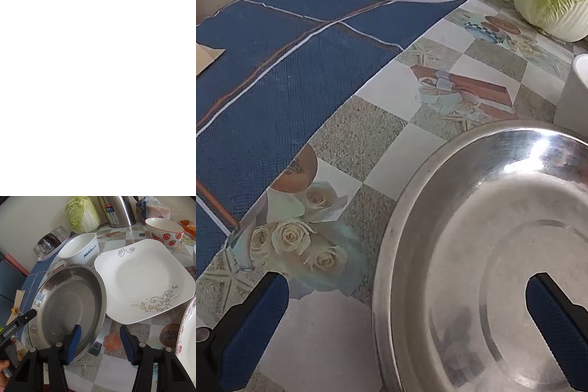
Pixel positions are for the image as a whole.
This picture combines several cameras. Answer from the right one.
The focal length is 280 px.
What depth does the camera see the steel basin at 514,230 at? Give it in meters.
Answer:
roughly 0.166 meters
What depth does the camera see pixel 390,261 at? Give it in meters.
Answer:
roughly 0.117 meters
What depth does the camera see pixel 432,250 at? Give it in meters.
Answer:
roughly 0.153 meters
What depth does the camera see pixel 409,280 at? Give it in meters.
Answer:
roughly 0.134 meters
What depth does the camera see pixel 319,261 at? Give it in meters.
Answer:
roughly 0.145 meters
